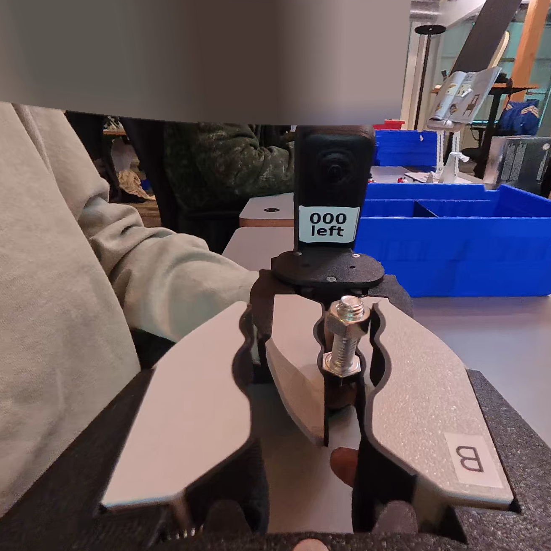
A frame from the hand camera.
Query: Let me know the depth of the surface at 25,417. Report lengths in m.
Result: 0.196 m from the camera.
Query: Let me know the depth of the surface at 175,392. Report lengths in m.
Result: 0.084 m from the camera.
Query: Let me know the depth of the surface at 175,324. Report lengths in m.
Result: 0.302 m from the camera.
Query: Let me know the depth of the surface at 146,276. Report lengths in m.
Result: 0.326 m from the camera.
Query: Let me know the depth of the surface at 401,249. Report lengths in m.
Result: 0.379 m from the camera.
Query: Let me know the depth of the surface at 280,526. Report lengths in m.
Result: 0.170 m from the camera.
